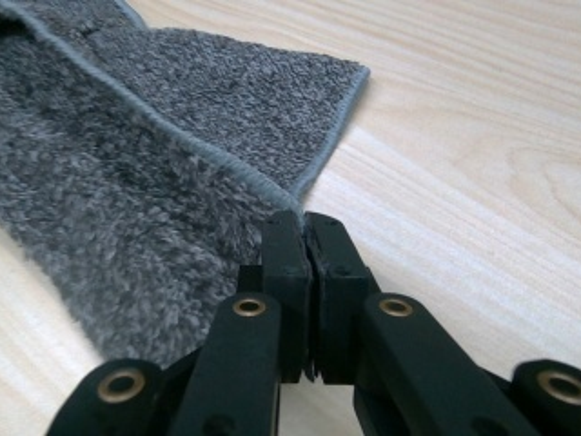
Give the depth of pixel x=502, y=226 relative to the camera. About 0.152 m.
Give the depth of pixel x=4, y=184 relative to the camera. About 0.169 m.
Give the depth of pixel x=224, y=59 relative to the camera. About 0.199 m.
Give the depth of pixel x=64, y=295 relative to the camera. About 0.142 m.
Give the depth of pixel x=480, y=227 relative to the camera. About 0.152 m.
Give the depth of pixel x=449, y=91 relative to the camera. About 0.183 m.
